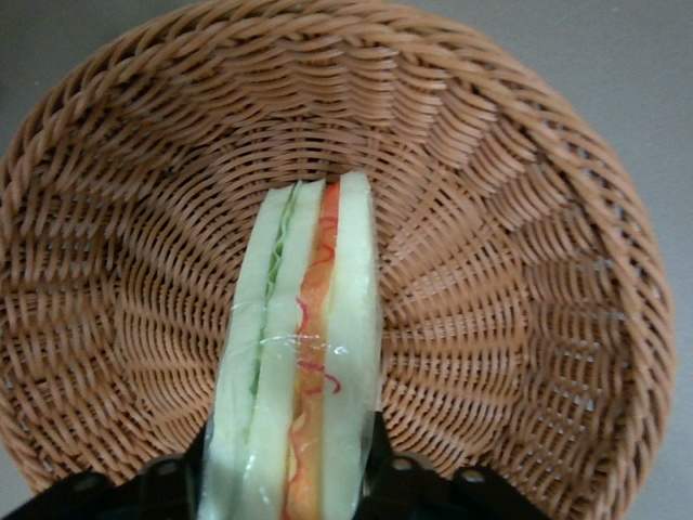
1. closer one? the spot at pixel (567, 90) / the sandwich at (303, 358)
the sandwich at (303, 358)
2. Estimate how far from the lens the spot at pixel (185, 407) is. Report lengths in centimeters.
about 23.1 cm
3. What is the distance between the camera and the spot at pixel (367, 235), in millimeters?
about 155 mm
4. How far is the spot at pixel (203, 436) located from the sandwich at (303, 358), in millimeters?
about 40 mm
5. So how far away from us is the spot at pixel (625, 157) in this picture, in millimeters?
about 192 mm
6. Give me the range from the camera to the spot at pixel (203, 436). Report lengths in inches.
about 5.2 in
